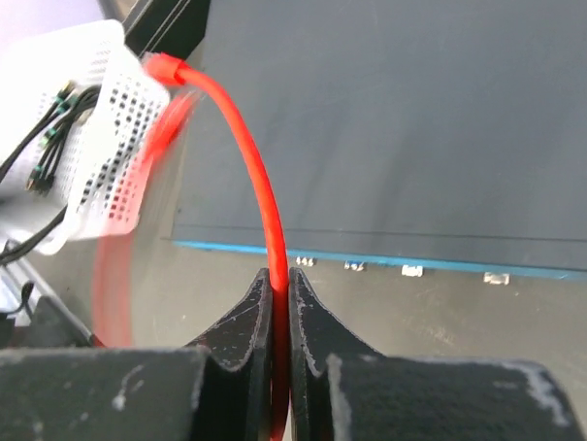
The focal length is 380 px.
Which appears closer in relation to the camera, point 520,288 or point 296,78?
point 520,288

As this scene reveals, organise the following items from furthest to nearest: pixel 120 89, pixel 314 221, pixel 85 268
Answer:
pixel 85 268 → pixel 120 89 → pixel 314 221

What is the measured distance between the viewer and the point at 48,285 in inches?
23.59

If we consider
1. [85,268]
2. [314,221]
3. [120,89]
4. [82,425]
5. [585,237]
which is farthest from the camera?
[85,268]

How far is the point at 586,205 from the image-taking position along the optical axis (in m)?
0.199

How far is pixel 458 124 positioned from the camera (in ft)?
0.804

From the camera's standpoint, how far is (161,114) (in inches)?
18.90

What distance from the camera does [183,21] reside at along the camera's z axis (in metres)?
0.461

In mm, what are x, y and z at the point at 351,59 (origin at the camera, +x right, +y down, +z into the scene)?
(46, -127, 301)

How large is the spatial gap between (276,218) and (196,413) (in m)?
0.098

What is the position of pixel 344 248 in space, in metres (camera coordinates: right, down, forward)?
(0.037, 0.020, 0.273)

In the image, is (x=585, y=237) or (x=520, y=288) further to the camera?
(x=520, y=288)

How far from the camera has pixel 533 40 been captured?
230mm

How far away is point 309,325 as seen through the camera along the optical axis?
0.089m

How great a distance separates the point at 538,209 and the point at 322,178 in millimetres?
145

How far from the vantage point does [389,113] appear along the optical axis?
0.274 metres

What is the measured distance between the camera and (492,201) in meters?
0.225

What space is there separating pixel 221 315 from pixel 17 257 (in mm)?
233

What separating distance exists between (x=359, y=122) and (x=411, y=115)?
40mm

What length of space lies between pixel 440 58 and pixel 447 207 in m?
0.105

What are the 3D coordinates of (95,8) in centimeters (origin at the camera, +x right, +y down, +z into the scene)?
(-37.0, -39.6, 70.6)

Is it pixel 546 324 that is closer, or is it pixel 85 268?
pixel 546 324

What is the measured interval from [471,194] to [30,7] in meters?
0.766
